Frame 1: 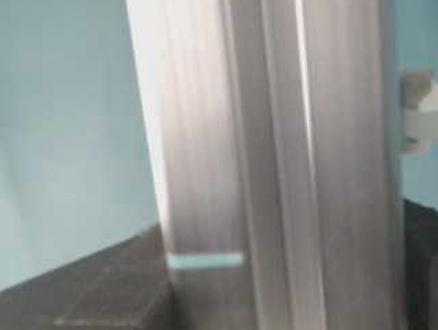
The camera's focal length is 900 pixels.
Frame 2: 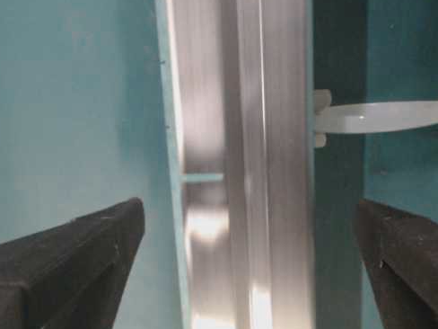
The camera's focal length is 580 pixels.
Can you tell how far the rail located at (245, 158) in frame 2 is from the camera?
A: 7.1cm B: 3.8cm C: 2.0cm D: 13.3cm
D
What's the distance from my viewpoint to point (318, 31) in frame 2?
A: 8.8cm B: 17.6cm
B
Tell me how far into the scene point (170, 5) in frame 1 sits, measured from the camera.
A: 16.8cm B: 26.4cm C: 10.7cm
C
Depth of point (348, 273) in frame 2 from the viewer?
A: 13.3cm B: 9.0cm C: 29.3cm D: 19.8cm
D
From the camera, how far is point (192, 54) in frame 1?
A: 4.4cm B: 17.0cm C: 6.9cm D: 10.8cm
D
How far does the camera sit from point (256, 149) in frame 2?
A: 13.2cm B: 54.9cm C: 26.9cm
A
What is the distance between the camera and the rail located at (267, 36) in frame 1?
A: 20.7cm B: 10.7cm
B
